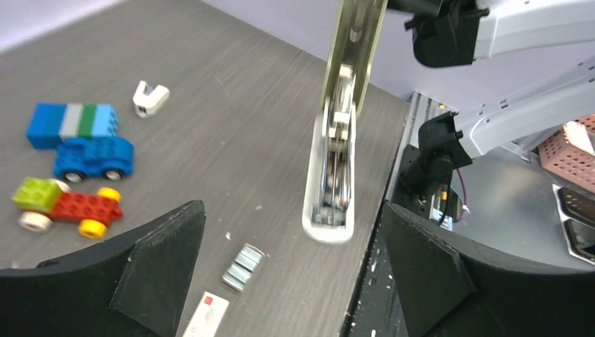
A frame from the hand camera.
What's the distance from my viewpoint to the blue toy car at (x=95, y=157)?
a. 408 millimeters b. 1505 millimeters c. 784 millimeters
a.
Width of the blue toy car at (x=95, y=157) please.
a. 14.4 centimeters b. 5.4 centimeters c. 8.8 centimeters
b.
